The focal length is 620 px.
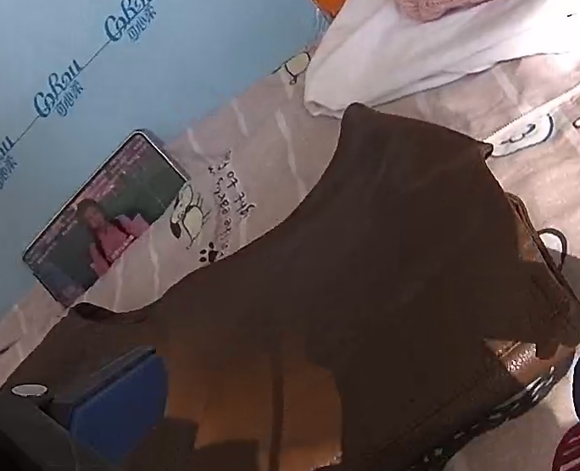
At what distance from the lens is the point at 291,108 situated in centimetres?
42.5

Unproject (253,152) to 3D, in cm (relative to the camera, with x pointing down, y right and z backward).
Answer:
(-5.6, -2.5, -42.6)

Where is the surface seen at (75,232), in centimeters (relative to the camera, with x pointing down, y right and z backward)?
(-0.1, -18.9, -53.4)

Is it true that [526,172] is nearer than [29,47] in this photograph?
Yes

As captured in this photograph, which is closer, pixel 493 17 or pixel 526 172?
pixel 526 172

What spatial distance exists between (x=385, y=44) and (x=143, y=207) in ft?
0.830

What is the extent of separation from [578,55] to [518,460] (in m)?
0.206

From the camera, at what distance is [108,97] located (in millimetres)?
513

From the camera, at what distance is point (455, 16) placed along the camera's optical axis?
34.8cm

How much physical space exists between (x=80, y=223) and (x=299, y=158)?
0.763 feet

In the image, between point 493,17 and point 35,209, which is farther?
point 35,209

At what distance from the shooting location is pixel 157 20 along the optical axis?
500 millimetres

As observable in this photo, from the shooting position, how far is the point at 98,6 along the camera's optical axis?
482 mm

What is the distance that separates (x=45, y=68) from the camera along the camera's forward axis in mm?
490

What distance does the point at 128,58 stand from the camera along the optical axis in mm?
505

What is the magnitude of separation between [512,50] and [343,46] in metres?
0.125

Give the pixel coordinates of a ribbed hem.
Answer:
(498, 393)

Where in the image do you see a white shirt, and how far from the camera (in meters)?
(438,46), 0.346 meters

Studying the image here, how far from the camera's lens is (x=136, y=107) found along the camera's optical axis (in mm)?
523
